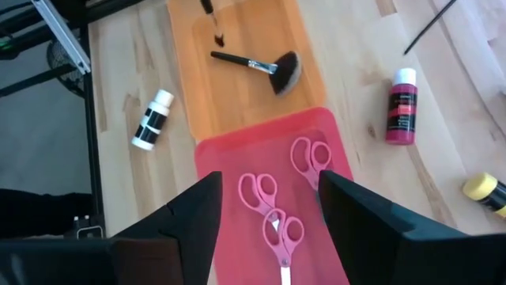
**Question:** To grab the yellow bottle near [484, 188], should the operator jog the gripper to the left or right, as seen in the camera image?
**Answer:** Right.

**Question:** If the gripper ignored the item closer to the image's top edge, which of the pink bottle near [402, 107] or the yellow bottle near [484, 188] would it pick?
**Answer:** The yellow bottle.

**Question:** If a detector's box for the yellow bottle near [484, 188] landed squarely on the pink bottle near [402, 107], is the box displaced to the left or right of where it belongs?
**Answer:** Left.

